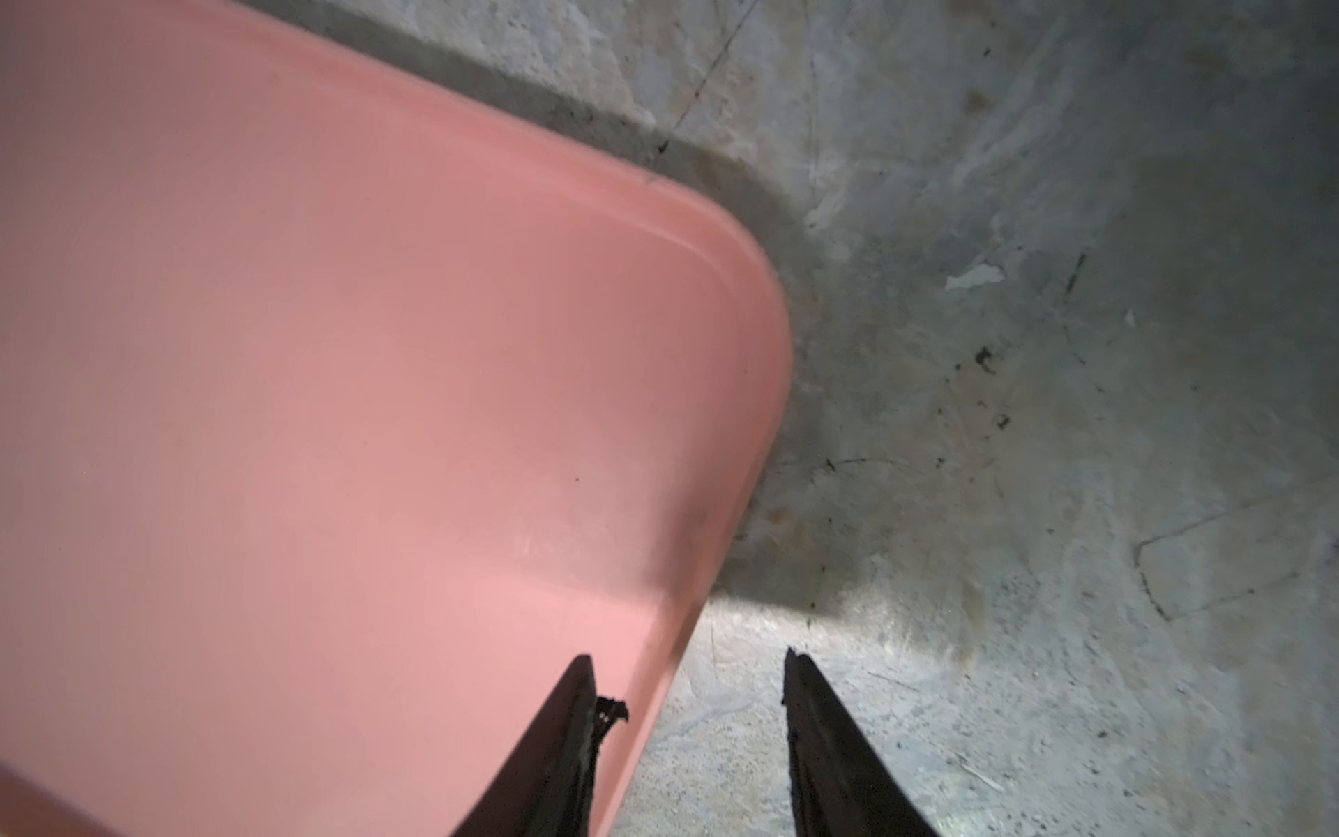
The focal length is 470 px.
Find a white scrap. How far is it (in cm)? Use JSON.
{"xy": [983, 274], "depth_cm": 9.8}
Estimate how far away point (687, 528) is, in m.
0.120
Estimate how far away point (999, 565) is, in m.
0.107
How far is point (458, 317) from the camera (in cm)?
11.3
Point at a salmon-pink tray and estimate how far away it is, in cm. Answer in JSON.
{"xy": [397, 356], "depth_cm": 11.6}
